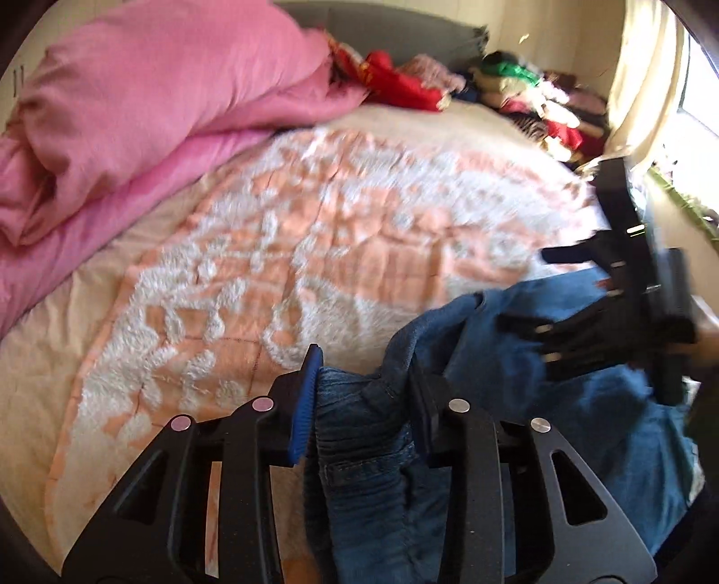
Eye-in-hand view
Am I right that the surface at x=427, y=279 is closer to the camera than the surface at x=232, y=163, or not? Yep
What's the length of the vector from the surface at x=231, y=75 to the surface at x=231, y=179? Roughly 0.144 metres
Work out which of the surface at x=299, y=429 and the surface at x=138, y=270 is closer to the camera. The surface at x=299, y=429
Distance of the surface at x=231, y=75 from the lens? Roughly 0.200 metres
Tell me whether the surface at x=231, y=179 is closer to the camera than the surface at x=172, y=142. Nope
